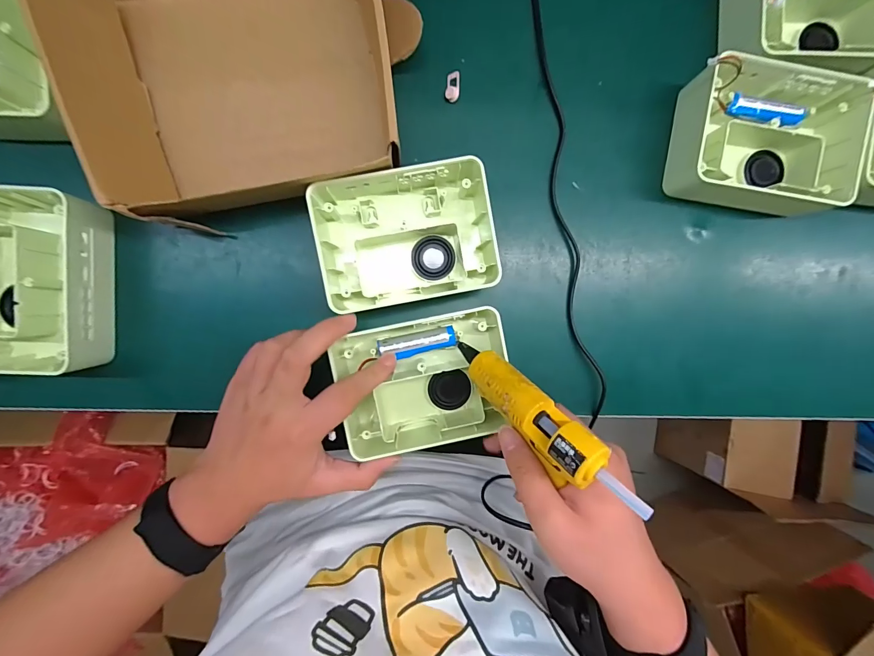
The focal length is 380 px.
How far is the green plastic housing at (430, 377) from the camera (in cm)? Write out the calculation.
Endpoints: (332, 379), (505, 342)
Real span ≈ 15.5 cm
Span in the image = √((505 - 332)² + (379 - 342)²) = 177 px
Depth = focal length × real span / span in the image = 380 × 15.5 / 177 = 33.3 cm
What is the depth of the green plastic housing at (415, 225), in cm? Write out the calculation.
Endpoints: (316, 250), (493, 219)
Real span ≈ 15.2 cm
Span in the image = √((493 - 316)² + (250 - 219)²) = 180 px
Depth = focal length × real span / span in the image = 380 × 15.2 / 180 = 32.1 cm
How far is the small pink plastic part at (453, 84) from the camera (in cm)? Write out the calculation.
Endpoints: (454, 70), (452, 103)
Real span ≈ 2.9 cm
Span in the image = √((454 - 452)² + (103 - 70)²) = 33 px
Depth = focal length × real span / span in the image = 380 × 2.9 / 33 = 33.4 cm
